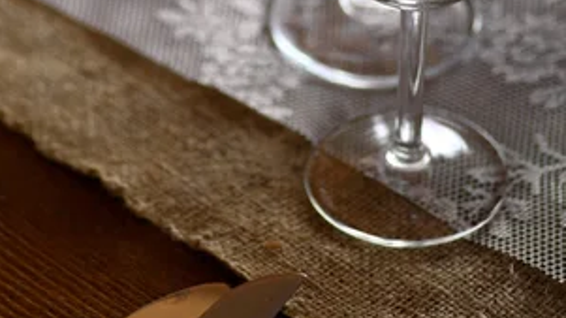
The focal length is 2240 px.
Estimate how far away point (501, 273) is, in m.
0.676
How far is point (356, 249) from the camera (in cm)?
68.6
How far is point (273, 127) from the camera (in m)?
0.736
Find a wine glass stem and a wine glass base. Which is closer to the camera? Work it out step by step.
Wine glass stem: pixel (410, 89), depth: about 69.5 cm
Wine glass base: pixel (358, 32), depth: about 77.9 cm
Compare the depths: 69.5 < 77.9
Answer: wine glass stem
